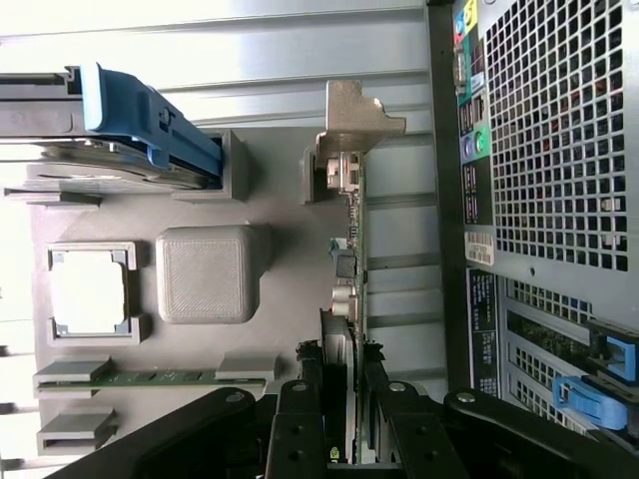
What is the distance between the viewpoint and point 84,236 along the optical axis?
0.253 metres

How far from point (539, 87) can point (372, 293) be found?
15.4cm

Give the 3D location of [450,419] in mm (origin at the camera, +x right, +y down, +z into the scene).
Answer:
(33, 44, 99)

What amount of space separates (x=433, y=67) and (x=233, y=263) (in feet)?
0.631

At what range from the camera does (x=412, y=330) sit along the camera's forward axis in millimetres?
267

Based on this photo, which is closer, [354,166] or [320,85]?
[354,166]

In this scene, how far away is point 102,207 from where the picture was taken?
25.2 centimetres

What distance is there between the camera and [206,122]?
0.255 meters

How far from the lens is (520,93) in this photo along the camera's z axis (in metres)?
0.174

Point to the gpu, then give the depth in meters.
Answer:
(354, 270), 0.153 meters

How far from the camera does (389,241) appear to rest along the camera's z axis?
0.262m

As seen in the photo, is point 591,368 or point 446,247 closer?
point 591,368

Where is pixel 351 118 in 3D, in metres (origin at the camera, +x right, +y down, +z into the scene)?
(0.010, -0.037, 0.116)

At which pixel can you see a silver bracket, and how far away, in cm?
(354,126), 11.6 cm

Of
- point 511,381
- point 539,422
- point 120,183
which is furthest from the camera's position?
point 511,381

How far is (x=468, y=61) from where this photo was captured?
219 millimetres

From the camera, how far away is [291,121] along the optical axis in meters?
0.255

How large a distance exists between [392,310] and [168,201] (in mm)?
165

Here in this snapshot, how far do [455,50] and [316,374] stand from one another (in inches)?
8.13
